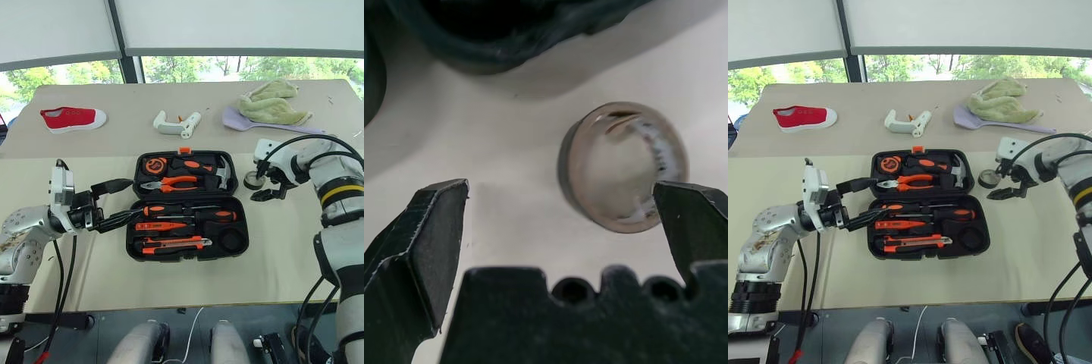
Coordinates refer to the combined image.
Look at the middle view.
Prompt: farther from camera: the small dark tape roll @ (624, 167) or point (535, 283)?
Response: The small dark tape roll @ (624, 167) is the farther one.

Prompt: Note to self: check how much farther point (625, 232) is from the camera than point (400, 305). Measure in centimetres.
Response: I'd say 6.4 cm.

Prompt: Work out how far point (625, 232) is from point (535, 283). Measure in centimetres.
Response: It's about 7.8 cm.

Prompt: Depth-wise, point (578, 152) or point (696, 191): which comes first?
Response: It's point (696, 191).

